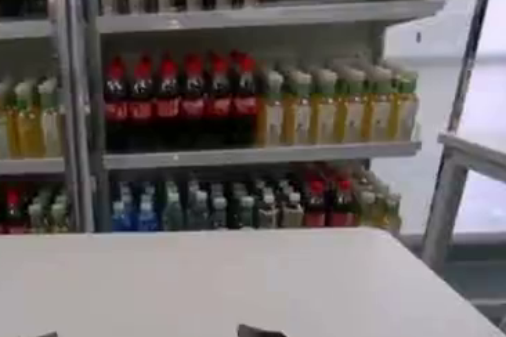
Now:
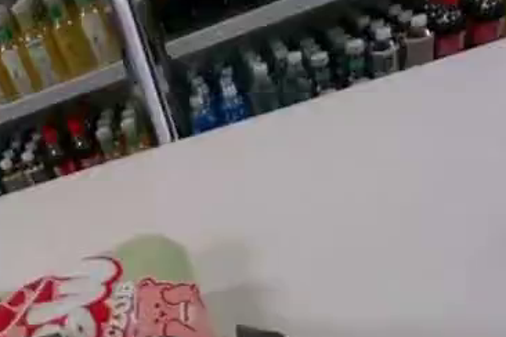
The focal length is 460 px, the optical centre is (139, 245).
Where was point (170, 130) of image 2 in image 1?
[92, 223]
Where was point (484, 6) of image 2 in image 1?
[340, 200]
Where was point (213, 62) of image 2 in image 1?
[141, 180]
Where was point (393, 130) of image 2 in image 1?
[189, 265]
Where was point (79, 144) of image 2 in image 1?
[12, 212]
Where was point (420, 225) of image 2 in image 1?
[167, 320]
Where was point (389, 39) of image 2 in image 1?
[272, 203]
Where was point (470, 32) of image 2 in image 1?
[329, 216]
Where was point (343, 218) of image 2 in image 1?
[132, 307]
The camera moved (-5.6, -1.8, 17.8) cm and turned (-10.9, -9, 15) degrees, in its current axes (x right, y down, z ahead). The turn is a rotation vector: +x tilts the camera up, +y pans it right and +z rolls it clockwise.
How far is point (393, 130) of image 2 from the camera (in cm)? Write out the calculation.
Same point in image 1: (189, 265)
Lens distortion: small
Without the rotation = (189, 265) rotated by (10.9, 9, -15) degrees = (256, 153)
Shift in x = 256 − 393 = -137 px
Pixels from centre = 256 − 139 = 117 px
Depth = (focal length × move right − pixels from centre × move ahead) ÷ shift = (460 × (-5.6) − 117 × 17.8) ÷ (-137) = (-2576 − 2082.6) ÷ (-137) = -4658.6 ÷ (-137) = 34.0 cm
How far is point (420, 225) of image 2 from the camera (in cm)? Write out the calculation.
Same point in image 1: (167, 320)
Lens distortion: small
Without the rotation = (167, 320) rotated by (10.9, 9, -15) degrees = (247, 214)
Shift in x = 247 − 420 = -173 px
Pixels from centre = 247 − 139 = 108 px
Depth = (focal length × move right − pixels from centre × move ahead) ÷ shift = (460 × (-5.6) − 108 × 17.8) ÷ (-173) = (-2576 − 1922.4) ÷ (-173) = -4498.4 ÷ (-173) = 26.0 cm
